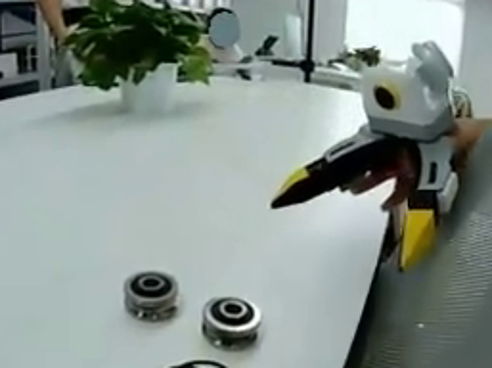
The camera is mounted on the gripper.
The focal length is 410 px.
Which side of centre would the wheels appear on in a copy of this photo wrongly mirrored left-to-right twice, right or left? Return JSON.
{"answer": "left"}

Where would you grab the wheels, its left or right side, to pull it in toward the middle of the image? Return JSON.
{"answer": "right"}

